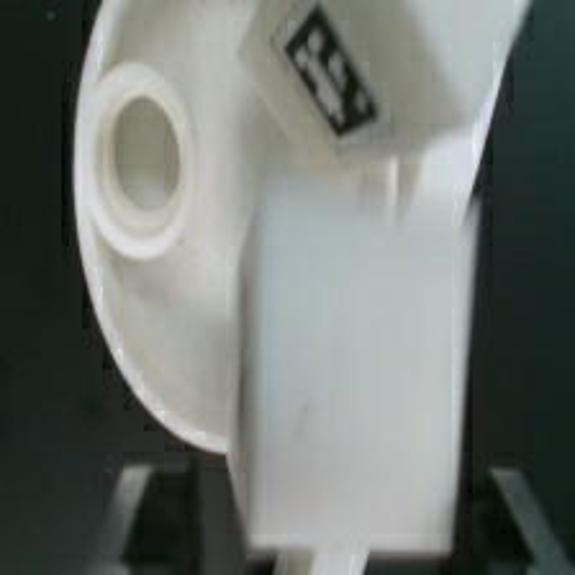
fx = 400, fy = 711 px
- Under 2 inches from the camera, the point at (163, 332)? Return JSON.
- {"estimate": false}
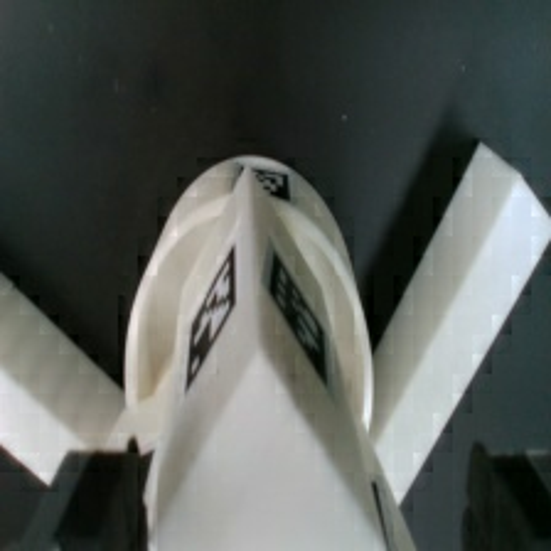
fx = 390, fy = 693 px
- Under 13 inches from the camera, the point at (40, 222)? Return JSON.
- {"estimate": true}
